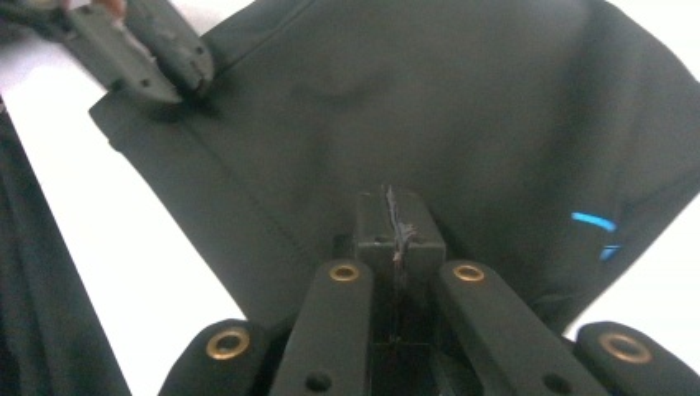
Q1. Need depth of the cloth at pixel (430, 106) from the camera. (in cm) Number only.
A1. 14.8

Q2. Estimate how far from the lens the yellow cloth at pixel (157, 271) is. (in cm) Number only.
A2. Yellow cloth not visible

